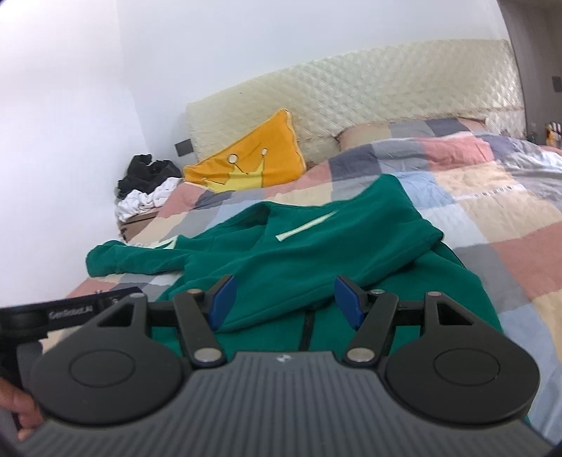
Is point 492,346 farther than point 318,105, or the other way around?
point 318,105

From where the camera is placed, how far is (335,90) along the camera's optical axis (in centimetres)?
105.0

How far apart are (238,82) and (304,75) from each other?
36.3 centimetres

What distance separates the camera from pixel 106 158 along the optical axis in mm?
1230

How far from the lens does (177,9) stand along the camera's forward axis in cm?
108.6

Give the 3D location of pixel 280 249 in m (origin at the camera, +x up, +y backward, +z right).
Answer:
(-0.051, -0.415, -0.011)

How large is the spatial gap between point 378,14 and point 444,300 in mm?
1331

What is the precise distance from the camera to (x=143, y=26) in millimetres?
1164

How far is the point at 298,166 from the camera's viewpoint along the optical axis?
3.486 ft

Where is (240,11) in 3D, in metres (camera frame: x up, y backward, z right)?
(1.085, -1.042, -0.242)

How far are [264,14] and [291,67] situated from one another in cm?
36.2

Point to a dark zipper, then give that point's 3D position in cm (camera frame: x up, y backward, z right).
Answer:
(307, 325), at (-14.2, -32.1, 2.8)

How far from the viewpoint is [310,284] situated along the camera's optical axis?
1.132 ft

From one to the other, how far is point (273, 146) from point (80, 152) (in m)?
1.058

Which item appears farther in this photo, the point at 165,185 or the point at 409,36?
the point at 165,185

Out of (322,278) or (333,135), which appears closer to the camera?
(322,278)

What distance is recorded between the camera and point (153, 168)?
148.4 centimetres

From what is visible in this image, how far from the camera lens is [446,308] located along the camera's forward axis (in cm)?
7.7
